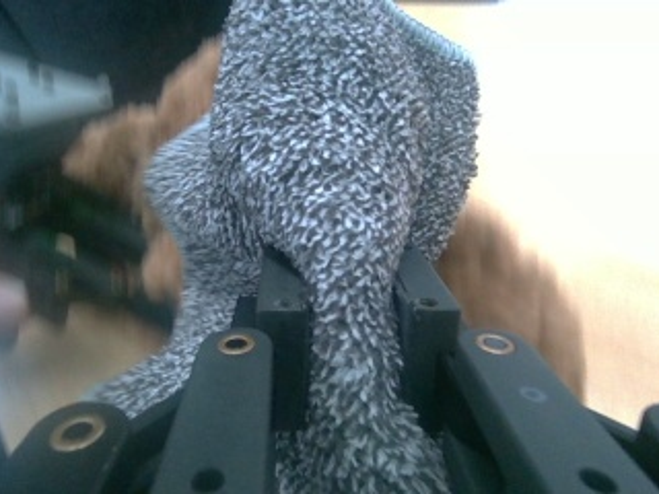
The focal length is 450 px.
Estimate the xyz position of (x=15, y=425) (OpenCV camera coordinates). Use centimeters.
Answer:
(-18.3, 10.4, 24.7)

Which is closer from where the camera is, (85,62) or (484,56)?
(484,56)

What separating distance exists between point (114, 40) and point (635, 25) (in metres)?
1.087

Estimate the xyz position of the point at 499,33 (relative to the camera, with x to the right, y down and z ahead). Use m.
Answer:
(0.168, -0.212, 0.455)

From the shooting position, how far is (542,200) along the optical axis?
0.925ft

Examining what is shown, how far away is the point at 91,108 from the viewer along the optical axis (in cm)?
19.3

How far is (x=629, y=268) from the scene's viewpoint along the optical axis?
23.6cm

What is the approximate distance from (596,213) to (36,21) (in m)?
1.177

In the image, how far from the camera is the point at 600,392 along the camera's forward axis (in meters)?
0.197

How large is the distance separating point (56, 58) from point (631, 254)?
120.4 cm

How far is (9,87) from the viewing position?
0.569ft

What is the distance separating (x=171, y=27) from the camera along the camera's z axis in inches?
44.86

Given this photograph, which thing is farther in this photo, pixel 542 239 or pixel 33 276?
pixel 542 239

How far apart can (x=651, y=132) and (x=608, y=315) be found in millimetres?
156

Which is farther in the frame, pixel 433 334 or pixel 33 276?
pixel 33 276

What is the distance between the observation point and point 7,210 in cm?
18.7

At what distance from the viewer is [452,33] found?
0.482 m
